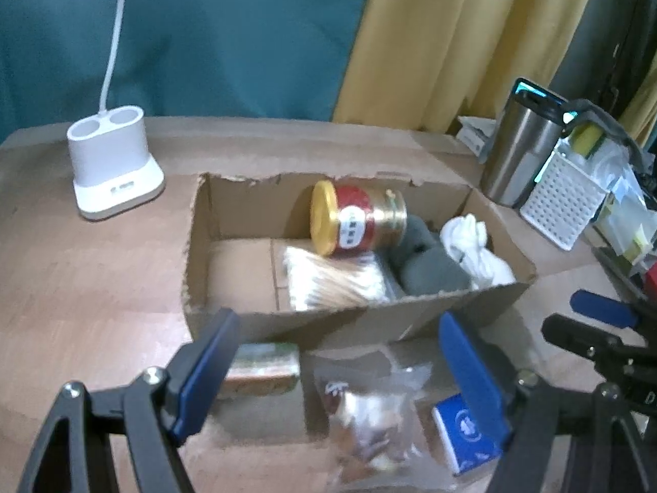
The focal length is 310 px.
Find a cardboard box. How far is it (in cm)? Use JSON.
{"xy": [241, 219], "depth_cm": 25.0}
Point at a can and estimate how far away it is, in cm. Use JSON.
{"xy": [352, 217], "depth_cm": 21.9}
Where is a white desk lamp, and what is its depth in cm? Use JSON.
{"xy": [117, 173], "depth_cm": 27.0}
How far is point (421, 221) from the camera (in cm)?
28.2
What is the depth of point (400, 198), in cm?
23.5
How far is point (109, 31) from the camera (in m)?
0.277
